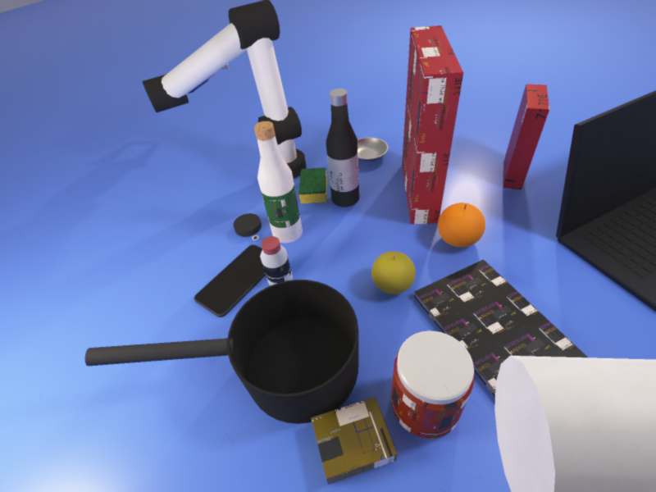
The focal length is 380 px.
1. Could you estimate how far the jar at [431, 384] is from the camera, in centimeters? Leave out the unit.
40.6
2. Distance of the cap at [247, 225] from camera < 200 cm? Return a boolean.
True
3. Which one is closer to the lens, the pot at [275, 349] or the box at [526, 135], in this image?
pot
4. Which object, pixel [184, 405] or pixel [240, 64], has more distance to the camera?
pixel [240, 64]
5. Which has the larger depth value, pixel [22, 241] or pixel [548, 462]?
pixel [22, 241]
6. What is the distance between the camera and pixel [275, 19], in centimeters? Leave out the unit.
69.3
